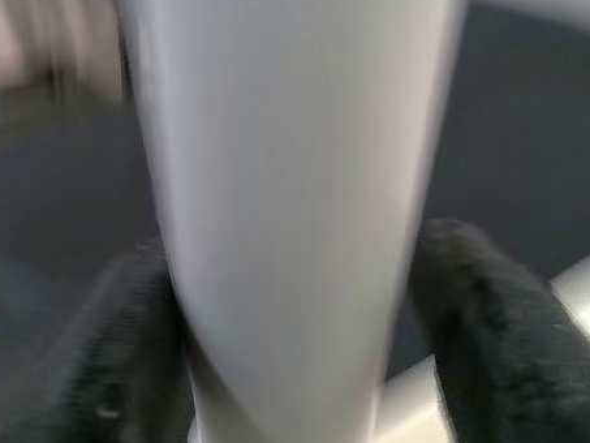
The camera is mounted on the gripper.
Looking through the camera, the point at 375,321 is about 7.7 cm away.
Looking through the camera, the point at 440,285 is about 7.6 cm away.
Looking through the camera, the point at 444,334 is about 7.6 cm away.
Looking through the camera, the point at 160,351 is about 7.0 cm away.
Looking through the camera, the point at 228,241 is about 6.5 cm away.
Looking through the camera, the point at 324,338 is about 7.4 cm away.
